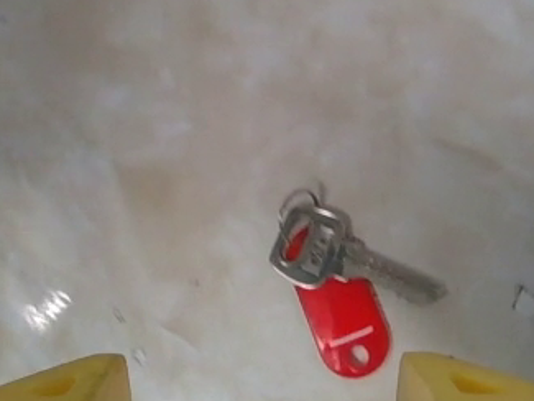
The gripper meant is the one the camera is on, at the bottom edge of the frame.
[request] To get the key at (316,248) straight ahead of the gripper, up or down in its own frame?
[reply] Down
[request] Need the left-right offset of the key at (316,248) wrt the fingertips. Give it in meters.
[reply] Right: 0.018 meters
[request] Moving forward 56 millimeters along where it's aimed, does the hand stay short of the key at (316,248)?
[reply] Yes
